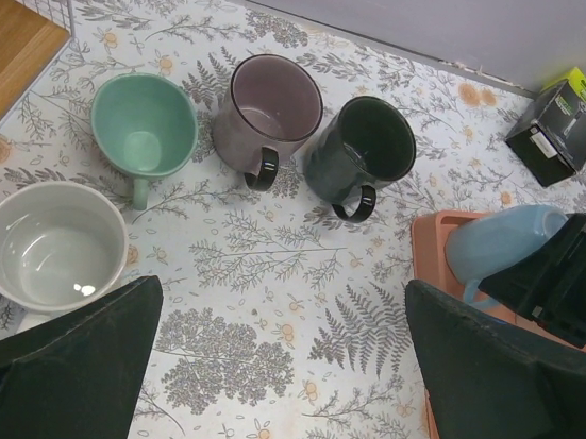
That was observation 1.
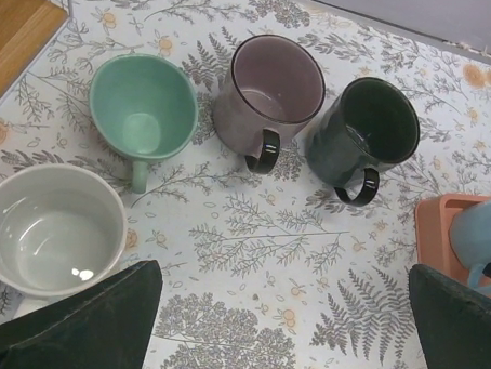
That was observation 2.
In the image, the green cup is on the left.
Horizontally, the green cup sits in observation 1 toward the left.
